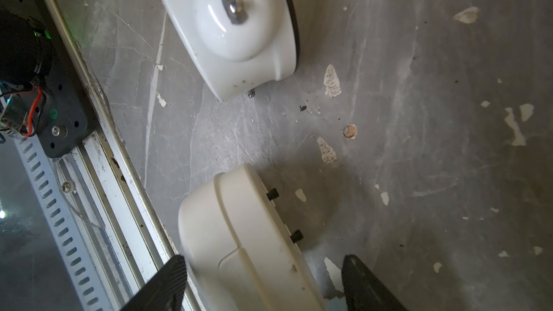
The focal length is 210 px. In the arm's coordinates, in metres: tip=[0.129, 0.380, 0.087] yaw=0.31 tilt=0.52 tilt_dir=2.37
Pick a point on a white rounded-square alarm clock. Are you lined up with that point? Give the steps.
White rounded-square alarm clock: at (245, 249)
Spot straight below the gripper: (260, 266)
Gap right in the picture ~ -0.003 m
Gap up in the picture ~ 0.013 m
Picture right, in the arm's axes = (cos(yaw), sin(yaw)) = (cos(0.31), sin(0.31)) = (0.952, 0.305)
Picture up, in the arm's axes = (-sin(yaw), cos(yaw)) = (-0.305, 0.952)
Move = gap right * picture right + gap up * picture up = -0.003 * (0.952, 0.305) + 0.013 * (-0.305, 0.952) = (-0.007, 0.011) m
Target = tip + move = (0.129, 0.380) + (-0.007, 0.011) = (0.122, 0.391) m
Distance to move = sqrt((-0.007)**2 + 0.011**2) = 0.013 m
Lined up (within 0.02 m)? 0.013 < 0.02, so yes
